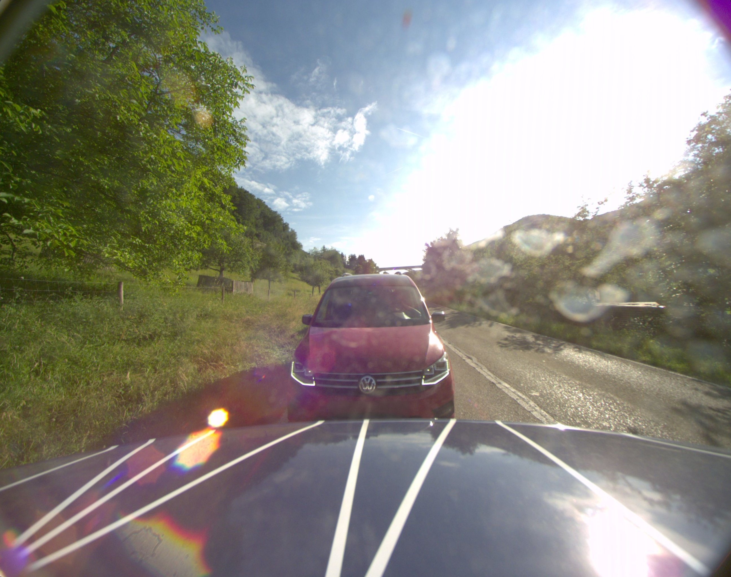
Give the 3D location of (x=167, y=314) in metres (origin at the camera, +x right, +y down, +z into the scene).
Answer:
(-5.47, 0.63, 7.06)

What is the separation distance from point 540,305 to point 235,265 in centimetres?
1771

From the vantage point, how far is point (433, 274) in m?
32.4

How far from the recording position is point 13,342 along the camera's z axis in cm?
380

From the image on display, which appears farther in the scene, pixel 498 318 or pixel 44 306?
pixel 498 318

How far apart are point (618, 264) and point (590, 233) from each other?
12.1 metres

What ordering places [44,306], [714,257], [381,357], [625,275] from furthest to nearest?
[625,275] → [44,306] → [714,257] → [381,357]

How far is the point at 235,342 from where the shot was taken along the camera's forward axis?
6.22 meters

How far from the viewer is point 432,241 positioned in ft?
108

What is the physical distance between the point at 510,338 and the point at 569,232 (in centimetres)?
1300

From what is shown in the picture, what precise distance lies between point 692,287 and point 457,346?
4.84m

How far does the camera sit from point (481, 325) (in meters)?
10.5

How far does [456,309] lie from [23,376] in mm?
16973

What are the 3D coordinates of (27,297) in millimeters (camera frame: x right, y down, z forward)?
(-8085, 133, 6113)

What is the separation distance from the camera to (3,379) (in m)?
3.04

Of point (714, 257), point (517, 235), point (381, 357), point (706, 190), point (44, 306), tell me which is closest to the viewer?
point (381, 357)

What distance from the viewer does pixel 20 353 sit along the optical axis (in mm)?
3597

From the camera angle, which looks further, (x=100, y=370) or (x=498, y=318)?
(x=498, y=318)

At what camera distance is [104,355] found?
436 centimetres

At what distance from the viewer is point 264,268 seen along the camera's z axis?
930 inches

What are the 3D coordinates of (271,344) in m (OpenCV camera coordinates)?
(-2.77, 1.54, 7.44)

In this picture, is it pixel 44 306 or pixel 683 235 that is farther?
pixel 44 306

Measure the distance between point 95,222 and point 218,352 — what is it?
16.3 feet
